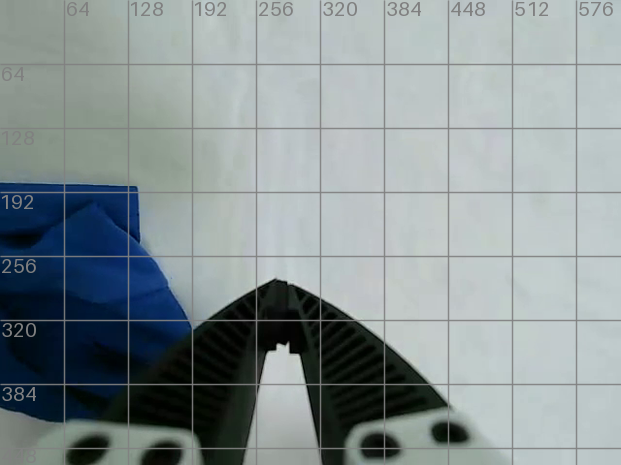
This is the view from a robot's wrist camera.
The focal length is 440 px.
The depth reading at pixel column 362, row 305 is 192 millimeters.
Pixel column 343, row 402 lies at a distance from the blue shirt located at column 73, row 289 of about 134 millimeters.
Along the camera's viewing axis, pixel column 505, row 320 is 189 millimeters out.
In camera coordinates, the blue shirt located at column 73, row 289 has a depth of 173 millimeters.
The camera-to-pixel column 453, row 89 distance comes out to 170 millimeters.
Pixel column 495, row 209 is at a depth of 179 millimeters.
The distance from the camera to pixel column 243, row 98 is 176 millimeters.
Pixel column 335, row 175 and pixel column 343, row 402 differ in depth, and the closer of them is pixel column 343, row 402.
